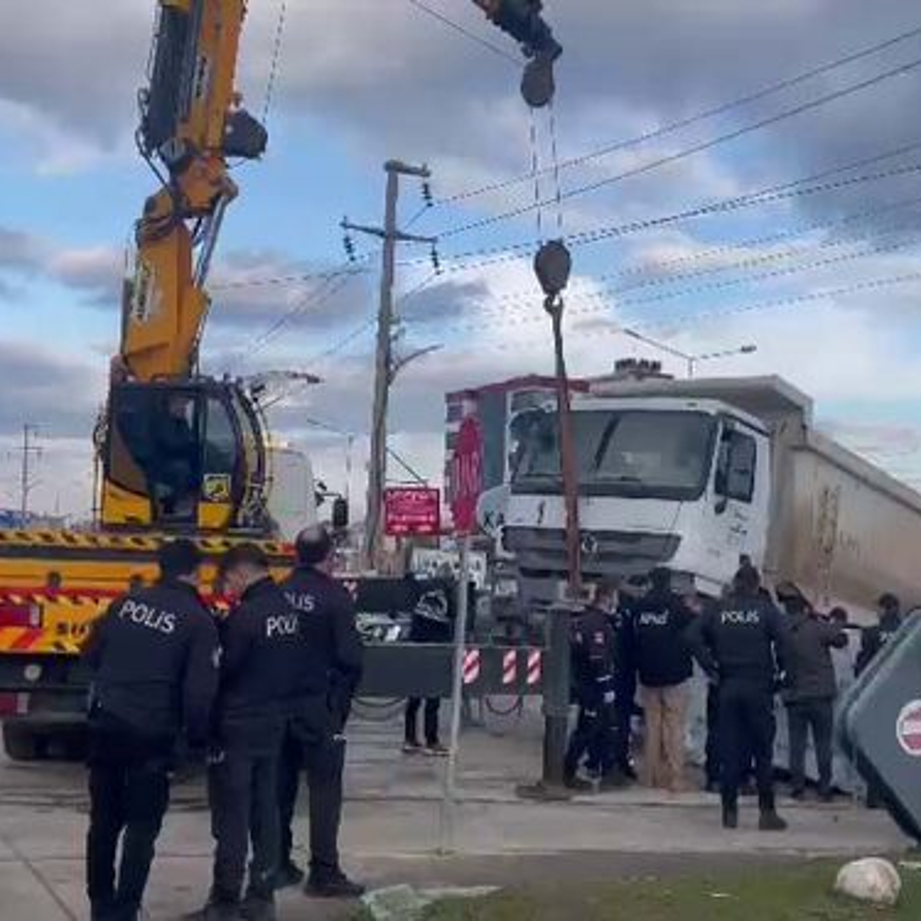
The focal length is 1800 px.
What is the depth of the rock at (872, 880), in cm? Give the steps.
Endpoints: (833, 880), (902, 880)
True size ≈ 32.9 cm
Apparent size = 902 - 833 = 69 px
Distance = focal length · true size / apparent size = 1800 · 32.9 / 69 = 858.3 cm
